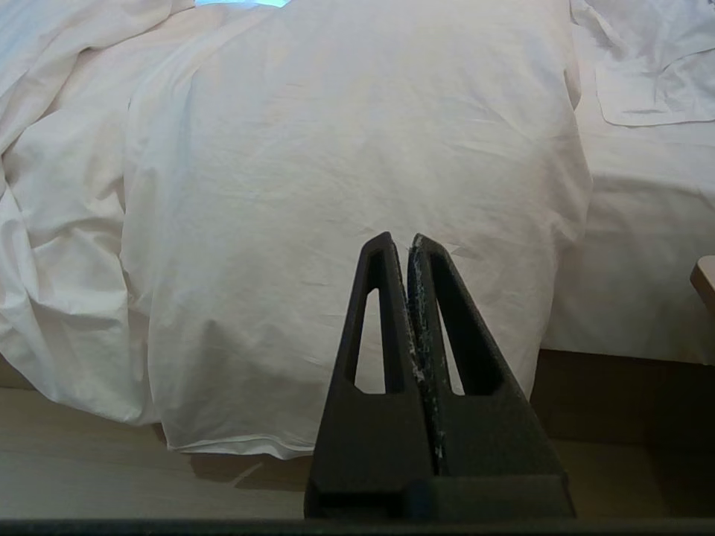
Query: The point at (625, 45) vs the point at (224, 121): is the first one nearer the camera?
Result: no
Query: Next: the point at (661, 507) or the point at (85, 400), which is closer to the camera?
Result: the point at (85, 400)
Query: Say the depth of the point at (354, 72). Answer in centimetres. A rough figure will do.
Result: 45 cm
